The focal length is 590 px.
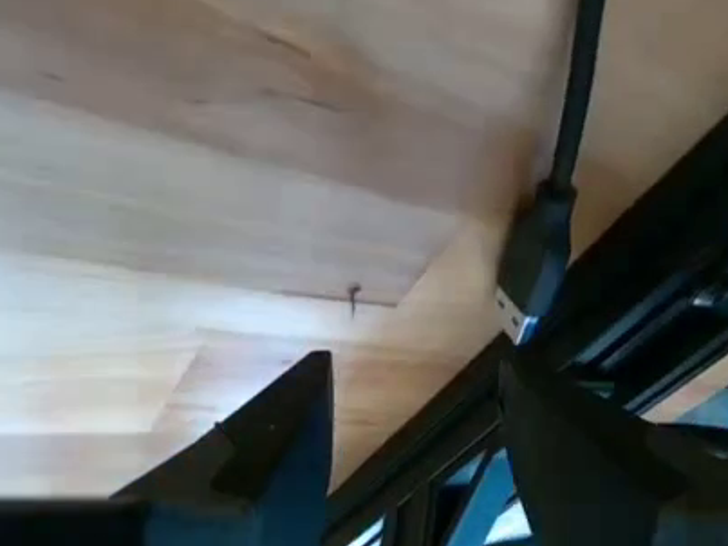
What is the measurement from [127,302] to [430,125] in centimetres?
6.7

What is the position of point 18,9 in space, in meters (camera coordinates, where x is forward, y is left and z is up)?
(0.070, 0.041, 0.032)

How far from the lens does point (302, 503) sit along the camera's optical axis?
74 mm

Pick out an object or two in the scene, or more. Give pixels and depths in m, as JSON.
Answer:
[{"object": "black USB plug", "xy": [532, 272], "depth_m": 0.138}]

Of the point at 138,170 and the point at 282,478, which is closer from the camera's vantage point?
the point at 282,478

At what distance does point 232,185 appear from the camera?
100 mm

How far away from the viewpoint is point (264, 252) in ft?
0.377

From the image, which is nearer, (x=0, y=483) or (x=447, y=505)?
(x=0, y=483)

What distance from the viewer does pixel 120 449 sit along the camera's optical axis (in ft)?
0.502

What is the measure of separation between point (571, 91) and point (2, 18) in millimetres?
90

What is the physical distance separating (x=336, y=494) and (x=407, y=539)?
0.036 m

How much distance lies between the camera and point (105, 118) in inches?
3.29

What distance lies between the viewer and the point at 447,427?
191mm

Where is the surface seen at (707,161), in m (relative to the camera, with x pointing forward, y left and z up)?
(0.133, -0.079, 0.026)

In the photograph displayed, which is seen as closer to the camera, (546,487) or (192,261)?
(546,487)

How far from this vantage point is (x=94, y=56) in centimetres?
7.7

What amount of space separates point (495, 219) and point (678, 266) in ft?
0.157

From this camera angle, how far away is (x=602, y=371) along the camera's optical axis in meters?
0.169
